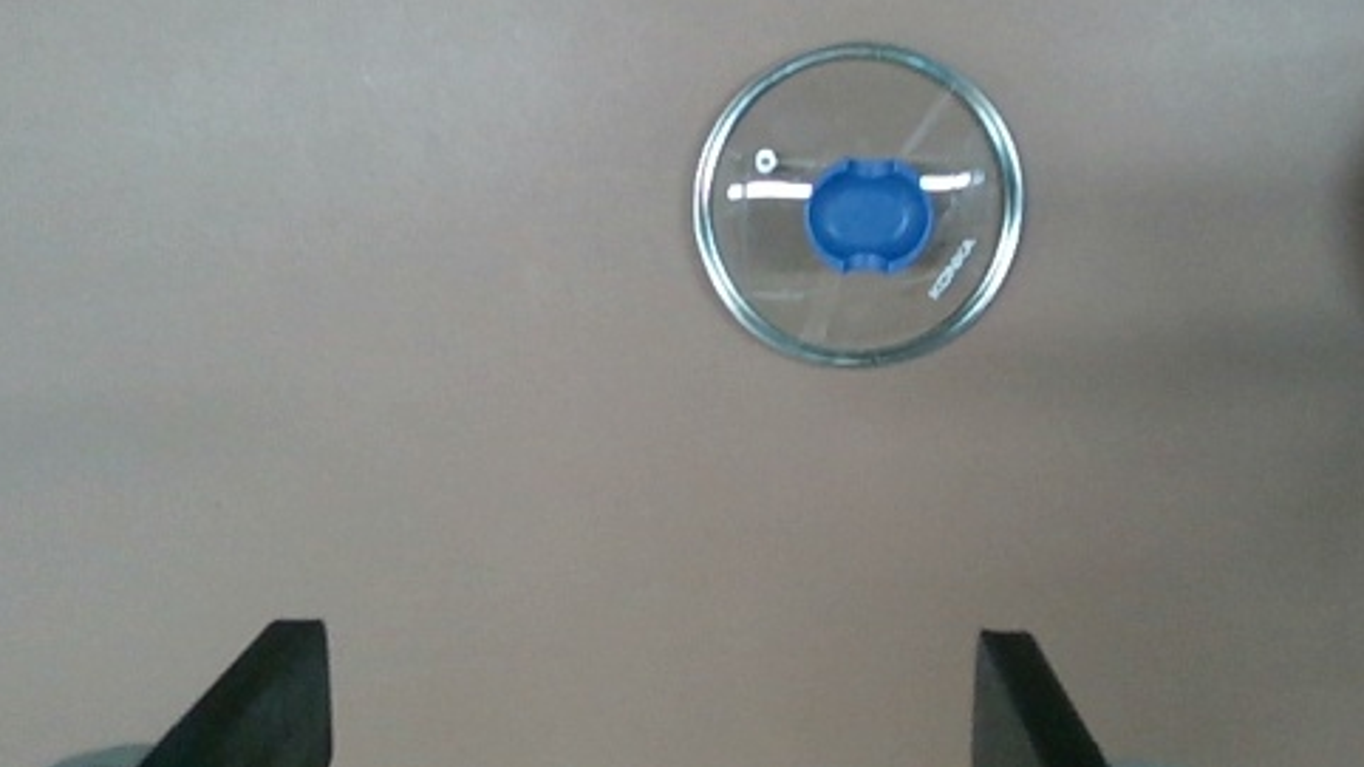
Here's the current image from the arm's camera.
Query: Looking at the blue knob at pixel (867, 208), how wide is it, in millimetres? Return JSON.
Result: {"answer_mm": 60}
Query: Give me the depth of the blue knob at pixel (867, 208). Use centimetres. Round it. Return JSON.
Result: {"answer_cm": 53}
